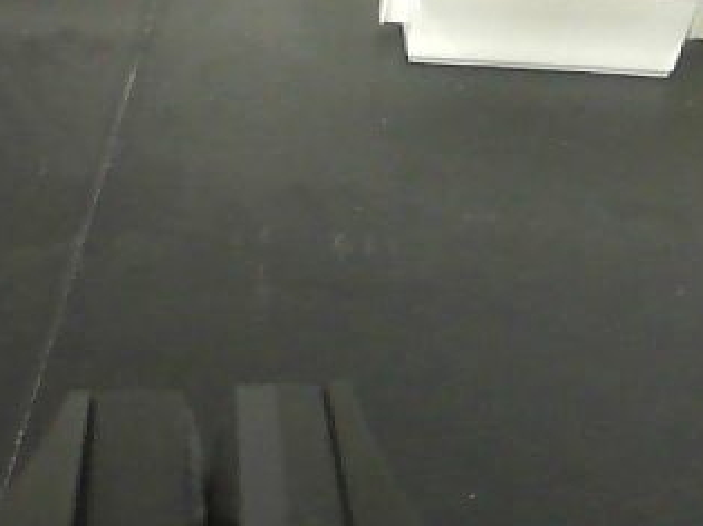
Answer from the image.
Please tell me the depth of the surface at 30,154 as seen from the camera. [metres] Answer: The surface at 30,154 appears at a camera distance of 0.449 metres.
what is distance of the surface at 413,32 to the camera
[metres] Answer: The surface at 413,32 has a depth from the camera of 0.544 metres.
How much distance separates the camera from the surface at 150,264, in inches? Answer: The depth of the surface at 150,264 is 15.6 inches.
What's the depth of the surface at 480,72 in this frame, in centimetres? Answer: The estimated depth of the surface at 480,72 from the camera is 55.2 centimetres.
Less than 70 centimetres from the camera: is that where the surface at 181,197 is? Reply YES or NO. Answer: YES
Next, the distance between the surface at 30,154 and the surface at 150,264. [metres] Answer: The direct distance between the surface at 30,154 and the surface at 150,264 works out to 0.093 metres.
